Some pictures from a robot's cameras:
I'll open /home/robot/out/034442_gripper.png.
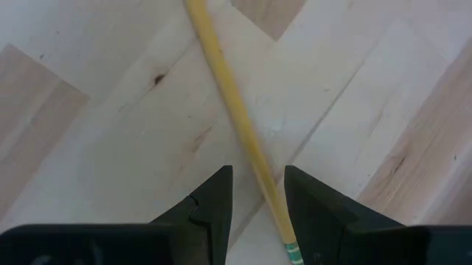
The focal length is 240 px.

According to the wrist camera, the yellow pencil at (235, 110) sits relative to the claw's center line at 2.5 cm up.
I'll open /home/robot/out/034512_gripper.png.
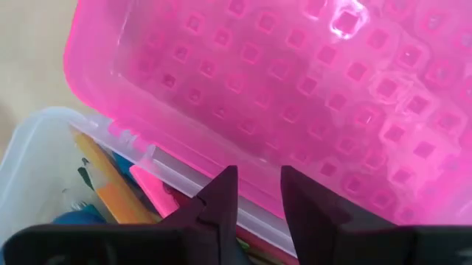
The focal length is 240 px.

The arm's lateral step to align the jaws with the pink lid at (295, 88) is 2.0 cm to the right.
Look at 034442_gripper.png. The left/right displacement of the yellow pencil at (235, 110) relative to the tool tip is 1.1 cm to the left.
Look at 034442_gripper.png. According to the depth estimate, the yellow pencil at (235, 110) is 11.7 cm from the camera.
